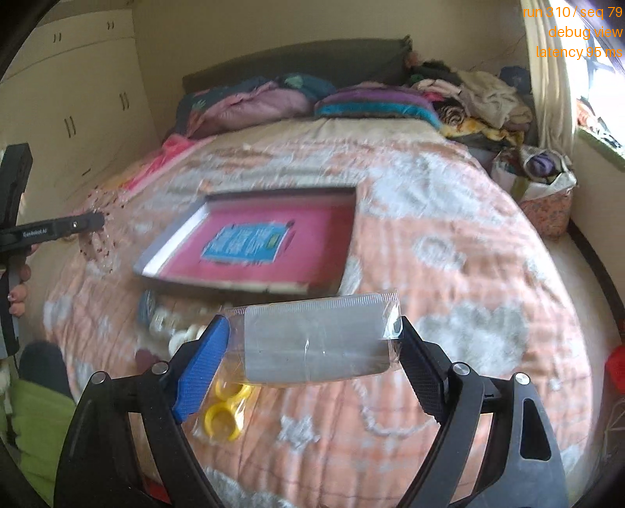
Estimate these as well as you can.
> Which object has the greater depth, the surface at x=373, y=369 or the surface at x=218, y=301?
the surface at x=218, y=301
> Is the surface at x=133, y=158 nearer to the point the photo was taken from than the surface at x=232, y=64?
no
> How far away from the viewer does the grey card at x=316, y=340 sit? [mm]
102 mm
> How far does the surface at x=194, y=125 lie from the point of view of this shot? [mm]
1175 mm
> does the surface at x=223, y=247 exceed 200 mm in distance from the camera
yes
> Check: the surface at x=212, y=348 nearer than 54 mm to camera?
no
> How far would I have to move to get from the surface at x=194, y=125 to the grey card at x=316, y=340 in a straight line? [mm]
1531 mm
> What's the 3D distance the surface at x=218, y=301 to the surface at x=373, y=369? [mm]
212 mm
